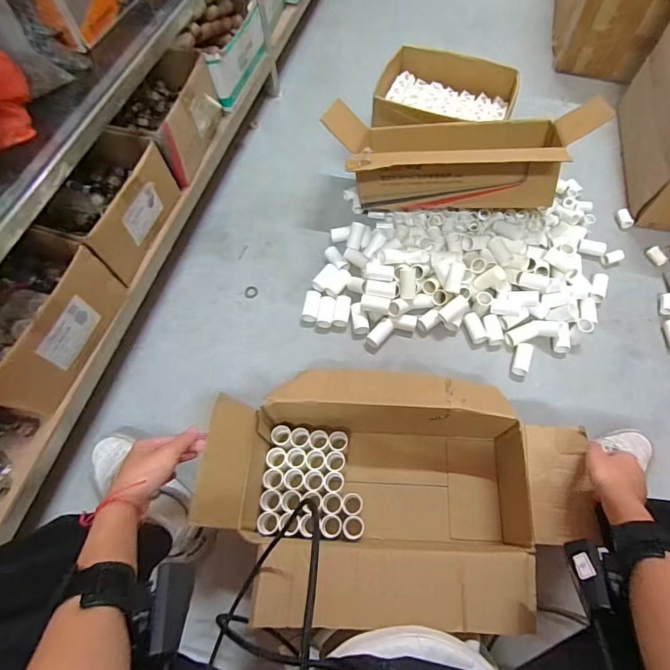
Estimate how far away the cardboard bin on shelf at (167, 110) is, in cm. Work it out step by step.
Edges: (200, 53), (138, 133)
Physical size ≈ 19.6 cm
Apparent size = sqrt((200 - 138)^2 + (133 - 53)^2) = 101 px
Focal length ≈ 410 px
Depth = focal length * physical size / apparent size = 410 * 19.6 / 101 = 79.6 cm
